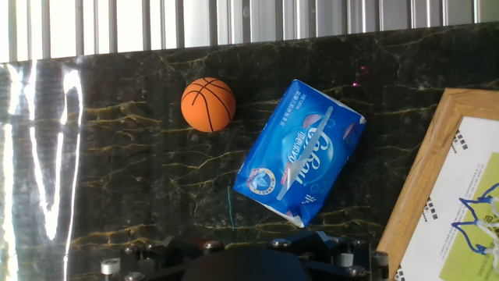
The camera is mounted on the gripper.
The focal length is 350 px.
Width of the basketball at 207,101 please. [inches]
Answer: 2.3
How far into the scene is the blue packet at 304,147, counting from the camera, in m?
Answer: 0.371
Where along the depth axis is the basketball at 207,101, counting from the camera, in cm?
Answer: 36.5
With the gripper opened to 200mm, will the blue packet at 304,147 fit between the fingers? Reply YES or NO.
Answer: YES
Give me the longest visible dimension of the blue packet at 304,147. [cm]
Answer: 13.5
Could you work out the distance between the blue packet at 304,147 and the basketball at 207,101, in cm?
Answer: 11.3
